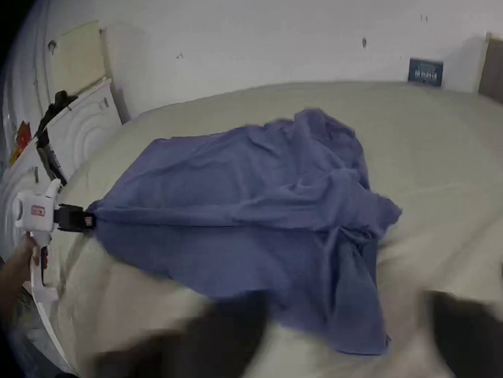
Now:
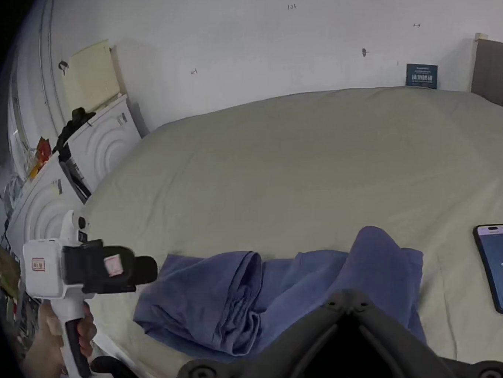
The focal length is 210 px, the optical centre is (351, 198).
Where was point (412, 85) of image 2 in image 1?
[414, 81]
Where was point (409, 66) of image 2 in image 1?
[413, 61]
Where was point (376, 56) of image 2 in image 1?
[377, 49]
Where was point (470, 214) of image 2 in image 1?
[498, 245]
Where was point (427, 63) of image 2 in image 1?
[432, 59]
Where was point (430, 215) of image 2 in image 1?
[448, 246]
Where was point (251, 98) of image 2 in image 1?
[238, 88]
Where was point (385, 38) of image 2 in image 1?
[389, 29]
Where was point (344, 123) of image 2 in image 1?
[336, 116]
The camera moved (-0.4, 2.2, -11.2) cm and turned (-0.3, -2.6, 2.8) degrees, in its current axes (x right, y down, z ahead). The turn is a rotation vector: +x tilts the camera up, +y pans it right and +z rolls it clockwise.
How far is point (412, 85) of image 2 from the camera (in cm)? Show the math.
Same point in image 1: (414, 81)
Lens distortion: too large to triangulate
Depth by eye ≈ 100.5 cm
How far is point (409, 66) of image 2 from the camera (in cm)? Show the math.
Same point in image 1: (413, 61)
Lens distortion: too large to triangulate
Depth by eye ≈ 93.7 cm
